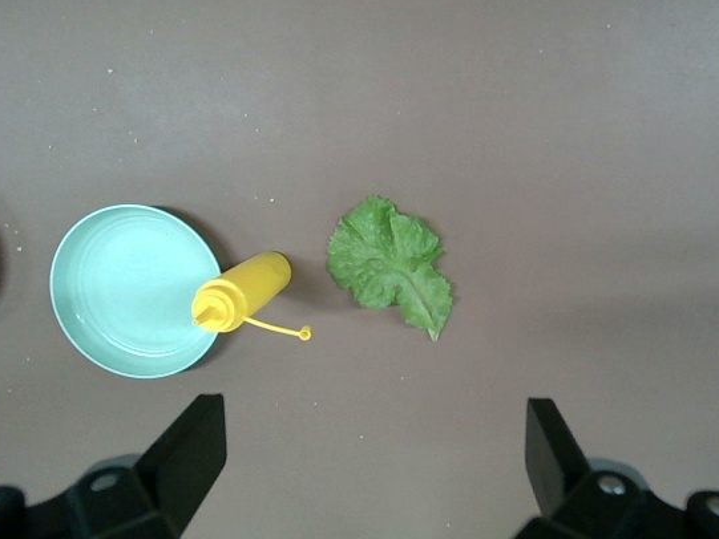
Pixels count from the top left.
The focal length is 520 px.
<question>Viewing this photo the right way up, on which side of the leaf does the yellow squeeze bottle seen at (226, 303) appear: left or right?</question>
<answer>left</answer>
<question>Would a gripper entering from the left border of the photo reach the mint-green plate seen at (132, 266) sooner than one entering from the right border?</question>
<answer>yes</answer>
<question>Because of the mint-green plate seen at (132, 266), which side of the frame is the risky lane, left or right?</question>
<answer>left</answer>
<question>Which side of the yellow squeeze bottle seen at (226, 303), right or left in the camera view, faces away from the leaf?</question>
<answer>left</answer>
